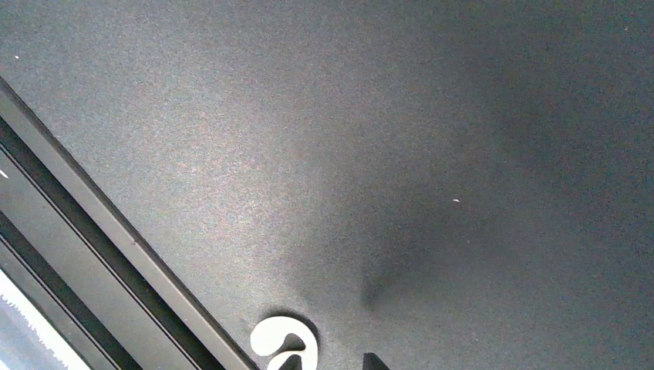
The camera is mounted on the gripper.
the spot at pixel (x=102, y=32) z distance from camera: 12.8 cm
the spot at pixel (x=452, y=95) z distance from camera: 11.7 cm
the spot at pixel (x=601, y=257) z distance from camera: 11.8 cm
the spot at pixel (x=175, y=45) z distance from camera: 12.6 cm
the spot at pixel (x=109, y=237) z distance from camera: 13.6 cm
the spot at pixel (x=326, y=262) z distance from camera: 12.9 cm
